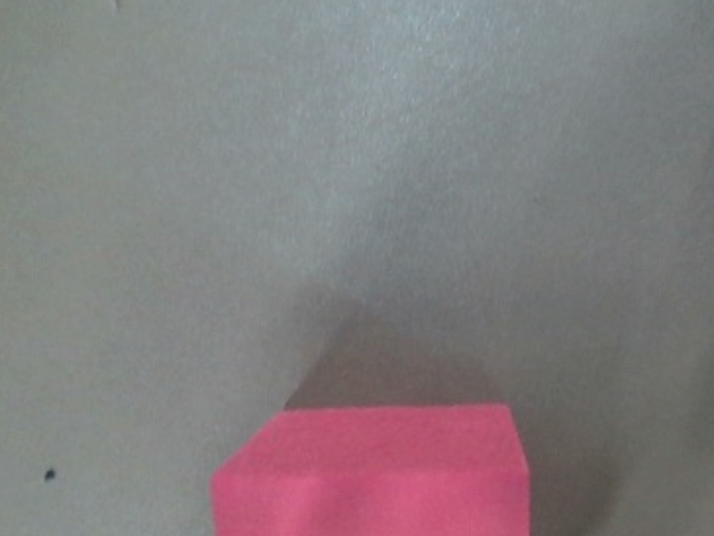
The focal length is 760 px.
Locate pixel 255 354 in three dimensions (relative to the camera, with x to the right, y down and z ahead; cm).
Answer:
(-2.6, 2.2, 19.9)

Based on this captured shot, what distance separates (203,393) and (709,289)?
0.437 feet

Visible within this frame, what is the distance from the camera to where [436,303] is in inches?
7.61

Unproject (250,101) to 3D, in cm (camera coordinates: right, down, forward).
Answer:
(-2.6, -4.1, 19.8)

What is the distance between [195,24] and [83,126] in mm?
38

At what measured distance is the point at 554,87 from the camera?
18.9cm

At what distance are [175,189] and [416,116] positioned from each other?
2.50 inches

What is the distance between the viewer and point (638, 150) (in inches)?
7.34

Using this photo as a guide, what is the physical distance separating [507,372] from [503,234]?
0.115 ft

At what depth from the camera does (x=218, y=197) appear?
19.9cm

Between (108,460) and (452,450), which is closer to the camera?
(452,450)

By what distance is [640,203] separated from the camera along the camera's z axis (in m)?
0.187

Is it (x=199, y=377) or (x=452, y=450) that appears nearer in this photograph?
(x=452, y=450)

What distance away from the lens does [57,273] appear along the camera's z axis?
20.5 centimetres

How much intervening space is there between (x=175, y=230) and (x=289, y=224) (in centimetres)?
2.9

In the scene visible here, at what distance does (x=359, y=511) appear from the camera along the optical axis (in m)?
0.137

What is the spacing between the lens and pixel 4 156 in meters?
0.206

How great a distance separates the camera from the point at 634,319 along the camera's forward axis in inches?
7.37

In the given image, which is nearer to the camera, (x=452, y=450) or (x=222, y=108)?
(x=452, y=450)

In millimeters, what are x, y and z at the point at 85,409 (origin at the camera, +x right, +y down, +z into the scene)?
(-70, 37, 205)

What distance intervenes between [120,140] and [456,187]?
0.085 metres
